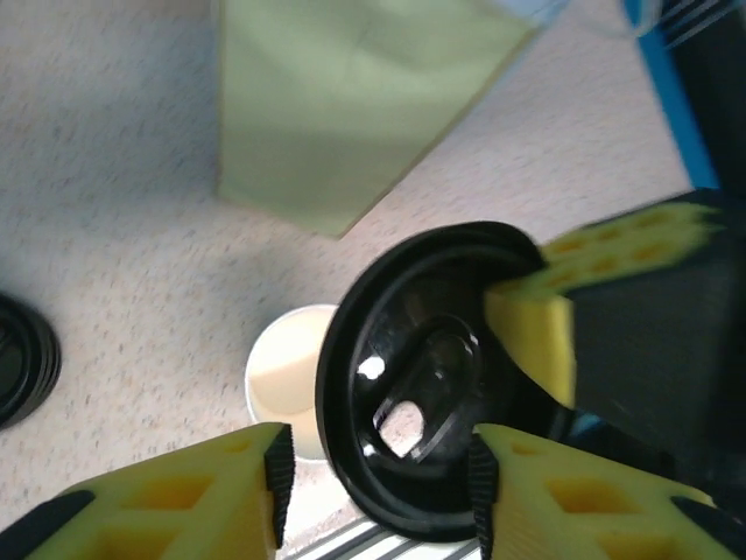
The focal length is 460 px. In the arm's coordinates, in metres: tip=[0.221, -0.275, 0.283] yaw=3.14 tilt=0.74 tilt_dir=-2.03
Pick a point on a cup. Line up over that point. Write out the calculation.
Cup: at (284, 373)
Where the gripper would land: (353, 434)
Error right in the picture: about 0.029 m (measured in the arm's xy plane; from this camera angle, the point appears left of the landing spot)
Error up in the picture: about 0.008 m
Picture right, in the arm's axes = (cos(yaw), sin(yaw)) = (cos(3.14), sin(3.14)) = (-1.000, 0.002)
Picture up, in the arm's axes = (-sin(yaw), cos(yaw)) = (-0.002, -1.000)
Move = error right * picture right + error up * picture up = 0.029 * (-1.000, 0.002) + 0.008 * (-0.002, -1.000) = (-0.029, -0.008) m
Goal = tip + move = (0.221, -0.275) + (-0.029, -0.008) = (0.192, -0.283) m
Length of the move = sqrt((-0.029)^2 + (-0.008)^2) = 0.030 m
Lined up before the move (within 0.02 m)? 0.030 >= 0.02, so no
